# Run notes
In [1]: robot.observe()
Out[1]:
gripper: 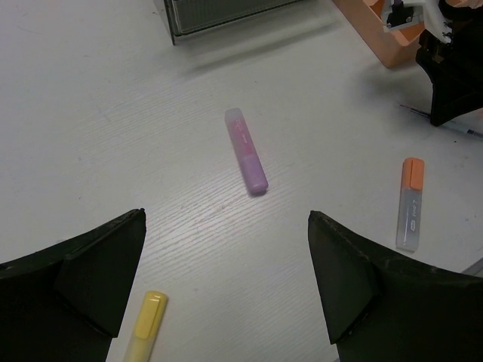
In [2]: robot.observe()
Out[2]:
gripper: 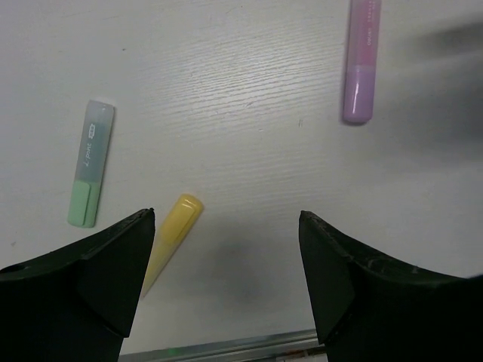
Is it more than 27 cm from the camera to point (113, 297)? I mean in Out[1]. no
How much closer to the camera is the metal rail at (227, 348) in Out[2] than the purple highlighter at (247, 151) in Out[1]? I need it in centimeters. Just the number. 6.6
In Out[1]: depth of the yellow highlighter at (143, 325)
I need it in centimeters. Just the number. 29.6
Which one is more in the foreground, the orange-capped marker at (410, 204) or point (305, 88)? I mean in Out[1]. orange-capped marker at (410, 204)
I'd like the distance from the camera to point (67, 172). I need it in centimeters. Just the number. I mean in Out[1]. 36.3
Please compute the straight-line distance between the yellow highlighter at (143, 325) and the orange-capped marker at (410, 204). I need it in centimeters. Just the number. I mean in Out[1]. 33.0
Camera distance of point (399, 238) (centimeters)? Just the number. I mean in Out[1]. 34.5
